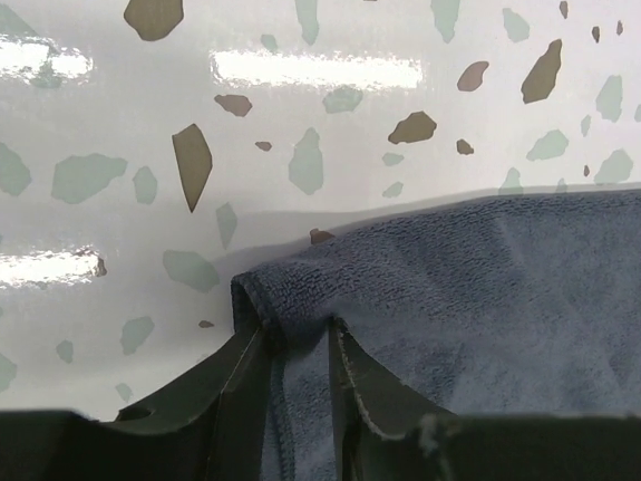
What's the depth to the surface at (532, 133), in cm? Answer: 17.5 centimetres.
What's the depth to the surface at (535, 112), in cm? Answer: 17.2 centimetres.
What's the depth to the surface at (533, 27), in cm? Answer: 16.1 centimetres.
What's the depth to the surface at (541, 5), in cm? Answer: 15.9 centimetres.
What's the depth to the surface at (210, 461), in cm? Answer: 6.5 centimetres.
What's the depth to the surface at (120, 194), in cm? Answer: 13.4 centimetres.
